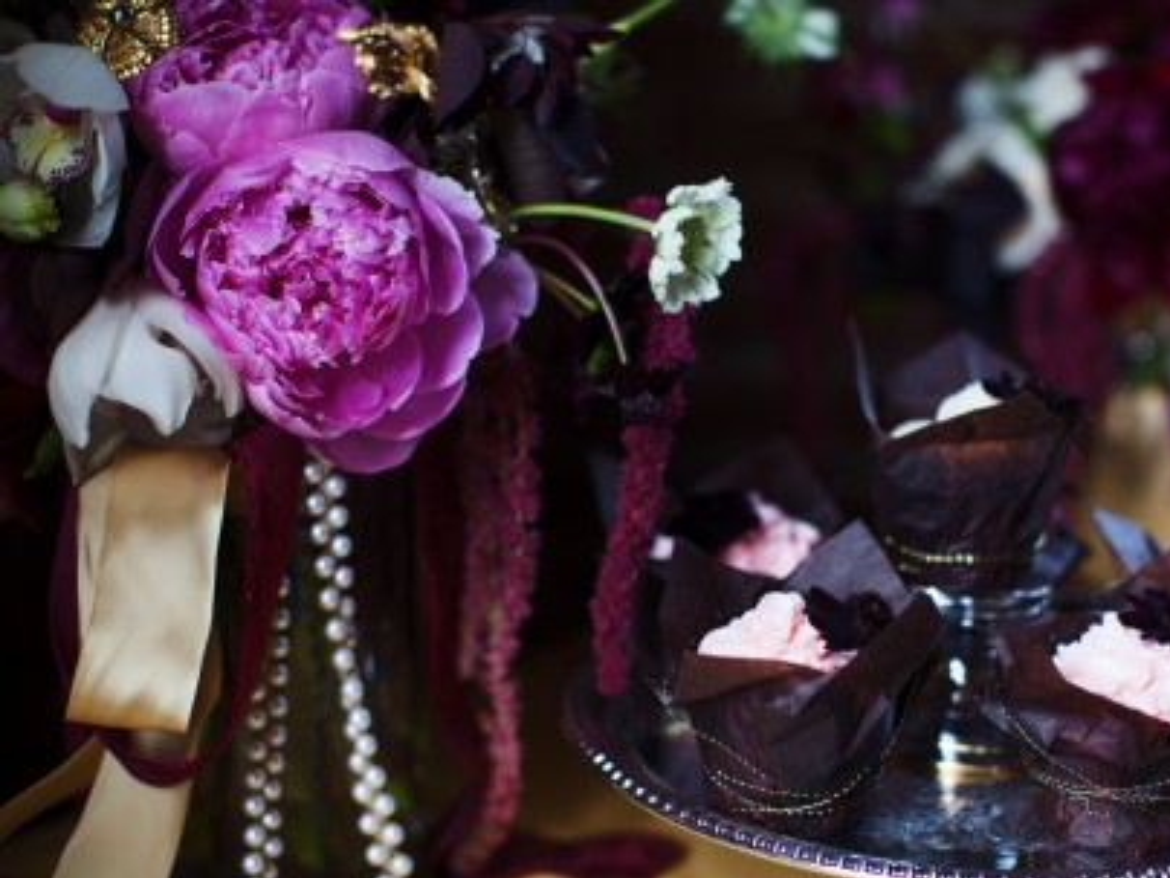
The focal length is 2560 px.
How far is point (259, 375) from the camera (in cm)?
75.8
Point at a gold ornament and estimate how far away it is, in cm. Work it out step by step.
Pixel: (395, 59)
Endpoints: (343, 30), (435, 82)
Apparent span = √((435 − 343)² + (82 − 30)²) = 106 px
True span ≈ 3.2 cm
Distance = focal length × true span ÷ apparent span = 2560 × 3.2 ÷ 106 = 77.3 cm
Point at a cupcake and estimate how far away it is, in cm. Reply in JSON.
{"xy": [1130, 717], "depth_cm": 77.3}
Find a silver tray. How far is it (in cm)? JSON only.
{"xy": [994, 824], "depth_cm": 81.2}
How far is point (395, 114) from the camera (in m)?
0.791
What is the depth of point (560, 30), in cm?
80.2
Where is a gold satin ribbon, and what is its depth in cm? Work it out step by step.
Pixel: (146, 586)
Endpoints: (125, 728), (166, 450)
Apparent span = √((166 − 125)² + (728 − 450)²) = 281 px
True span ≈ 8.6 cm
Distance = focal length × true span ÷ apparent span = 2560 × 8.6 ÷ 281 = 78.3 cm
